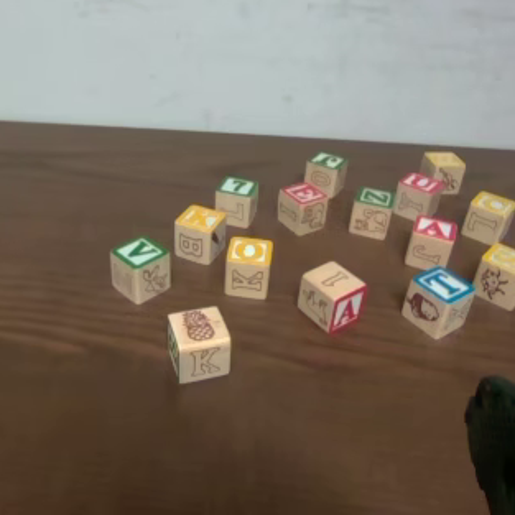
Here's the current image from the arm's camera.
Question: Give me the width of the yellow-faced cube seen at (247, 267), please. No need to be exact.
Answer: 3 centimeters.

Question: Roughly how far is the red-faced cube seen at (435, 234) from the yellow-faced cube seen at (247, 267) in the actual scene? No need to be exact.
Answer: 15 centimeters.

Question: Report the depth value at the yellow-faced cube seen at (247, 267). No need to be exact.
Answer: 36 centimeters.

